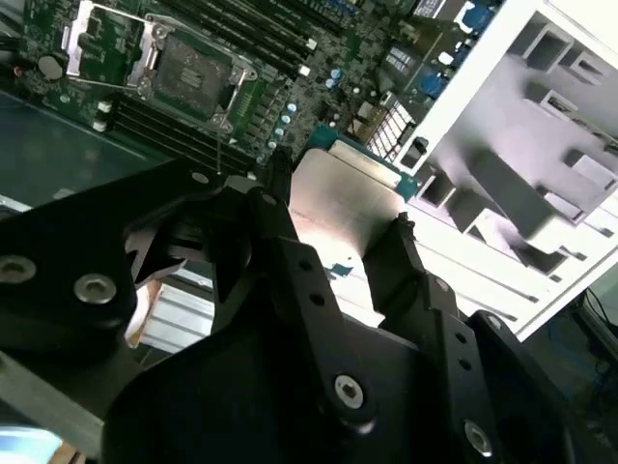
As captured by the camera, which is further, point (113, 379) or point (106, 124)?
point (106, 124)

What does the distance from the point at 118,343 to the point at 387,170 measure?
103 mm

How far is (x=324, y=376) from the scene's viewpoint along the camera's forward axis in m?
0.062

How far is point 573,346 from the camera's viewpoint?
5.624 feet

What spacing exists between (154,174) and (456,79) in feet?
0.568

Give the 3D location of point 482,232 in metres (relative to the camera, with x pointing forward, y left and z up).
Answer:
(0.449, -0.206, -0.003)

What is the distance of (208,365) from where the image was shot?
6.4 cm

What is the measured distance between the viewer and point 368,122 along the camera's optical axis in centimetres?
34.9

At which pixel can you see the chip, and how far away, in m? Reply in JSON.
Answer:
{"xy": [189, 72], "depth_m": 0.342}

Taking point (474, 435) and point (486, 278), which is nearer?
point (474, 435)

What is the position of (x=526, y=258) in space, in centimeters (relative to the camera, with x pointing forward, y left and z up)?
(44.1, -25.4, -3.3)

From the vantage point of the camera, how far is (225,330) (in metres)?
0.074

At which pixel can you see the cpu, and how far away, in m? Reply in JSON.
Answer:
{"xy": [341, 193], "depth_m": 0.139}

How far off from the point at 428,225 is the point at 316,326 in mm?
407

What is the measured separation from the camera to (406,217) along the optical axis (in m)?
0.144

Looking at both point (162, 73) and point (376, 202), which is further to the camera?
point (162, 73)

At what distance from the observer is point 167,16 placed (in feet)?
1.049

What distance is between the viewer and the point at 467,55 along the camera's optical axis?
19.8cm

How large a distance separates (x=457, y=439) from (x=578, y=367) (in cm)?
223.9
